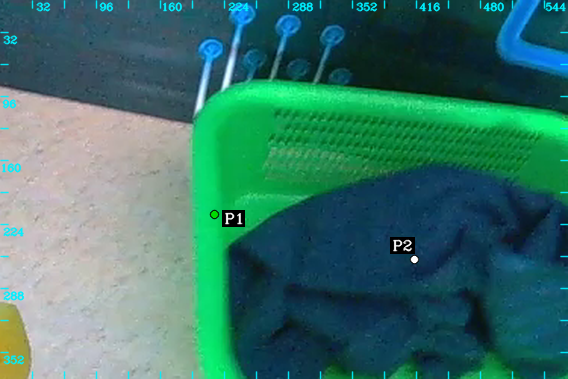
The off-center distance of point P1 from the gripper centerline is 6.1 centimeters to the left.
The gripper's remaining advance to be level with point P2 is 24.9 centimeters.
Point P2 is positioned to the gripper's right.
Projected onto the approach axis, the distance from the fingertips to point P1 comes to 22.0 centimeters.
